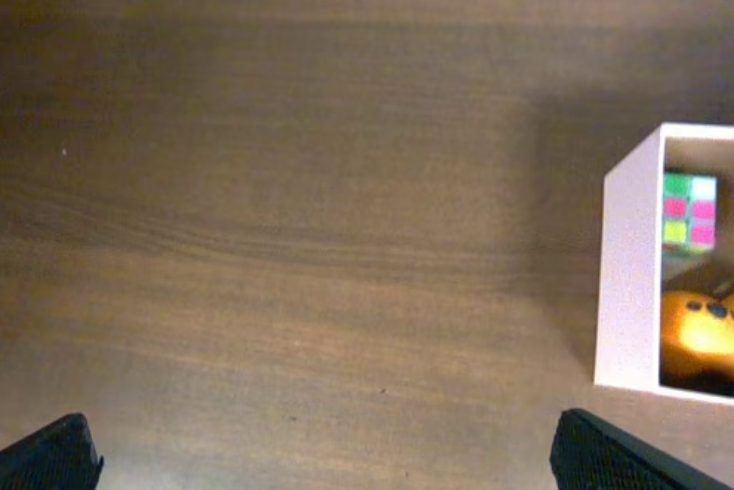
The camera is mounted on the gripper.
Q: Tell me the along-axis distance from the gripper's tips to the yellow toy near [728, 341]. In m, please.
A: Around 0.207 m
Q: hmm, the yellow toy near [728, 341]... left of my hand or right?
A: Right
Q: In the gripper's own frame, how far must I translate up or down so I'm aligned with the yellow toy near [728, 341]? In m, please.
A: Down by 0.121 m
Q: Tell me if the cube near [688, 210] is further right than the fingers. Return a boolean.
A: True
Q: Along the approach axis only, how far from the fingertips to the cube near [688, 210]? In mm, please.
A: Around 276 mm
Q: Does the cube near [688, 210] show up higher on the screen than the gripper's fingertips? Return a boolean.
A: True
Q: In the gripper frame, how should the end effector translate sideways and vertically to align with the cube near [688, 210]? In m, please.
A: Right by 0.274 m, then down by 0.049 m
